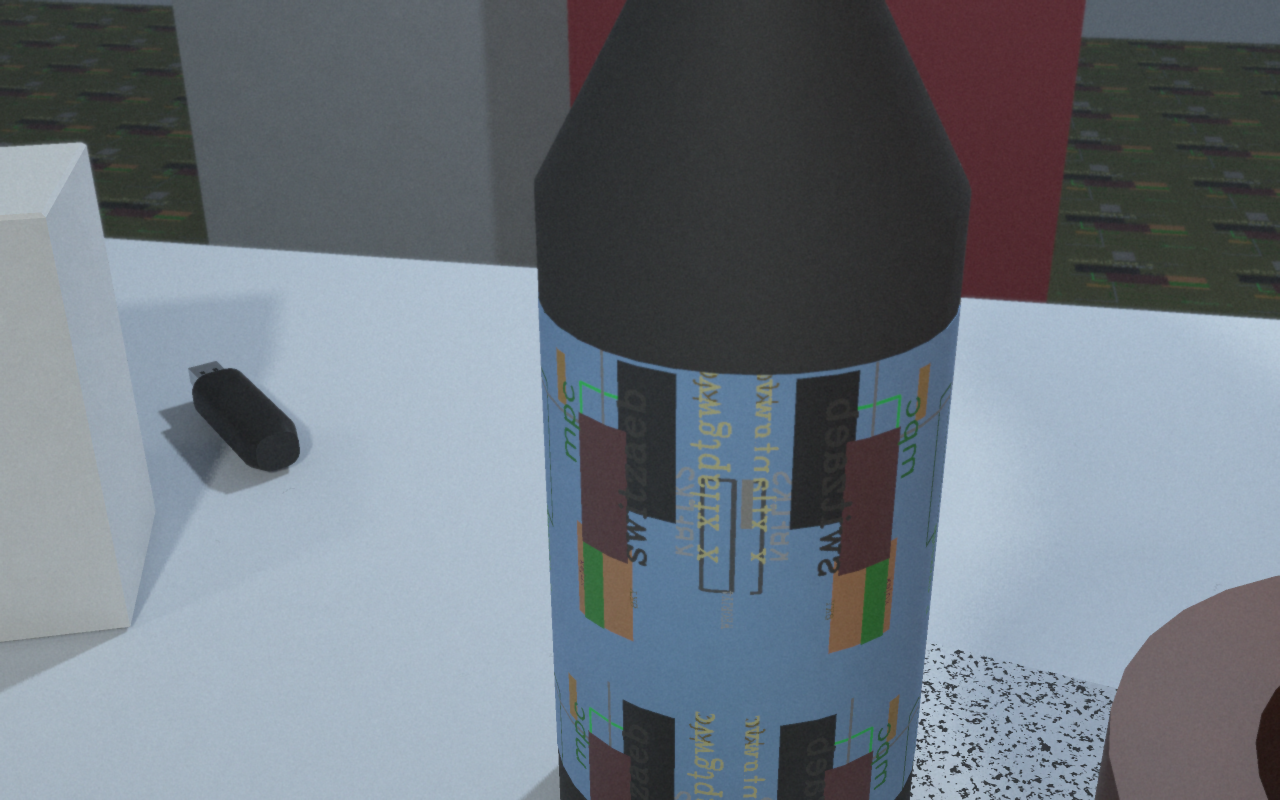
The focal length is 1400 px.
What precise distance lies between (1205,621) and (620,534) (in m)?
0.09

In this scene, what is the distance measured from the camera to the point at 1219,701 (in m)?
0.19

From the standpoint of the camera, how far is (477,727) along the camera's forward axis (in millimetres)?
261

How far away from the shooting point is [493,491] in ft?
1.11

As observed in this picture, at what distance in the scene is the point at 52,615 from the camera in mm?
285

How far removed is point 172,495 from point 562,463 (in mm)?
175

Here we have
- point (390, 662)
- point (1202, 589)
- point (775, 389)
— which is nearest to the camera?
point (775, 389)

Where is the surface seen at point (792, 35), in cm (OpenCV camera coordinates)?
(1.8, -4.4, 16.9)

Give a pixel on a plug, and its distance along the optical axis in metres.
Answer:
(244, 417), 0.349 metres

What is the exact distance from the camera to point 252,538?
322 mm

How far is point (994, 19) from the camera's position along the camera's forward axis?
1693 millimetres

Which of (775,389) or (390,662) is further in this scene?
(390,662)

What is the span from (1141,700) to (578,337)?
0.09 m

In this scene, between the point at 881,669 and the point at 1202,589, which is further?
the point at 1202,589

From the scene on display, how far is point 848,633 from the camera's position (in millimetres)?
196

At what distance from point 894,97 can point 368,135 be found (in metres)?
2.20

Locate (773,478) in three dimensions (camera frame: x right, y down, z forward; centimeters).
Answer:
(1.7, 1.0, 18.1)

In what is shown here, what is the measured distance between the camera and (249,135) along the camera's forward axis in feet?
7.64
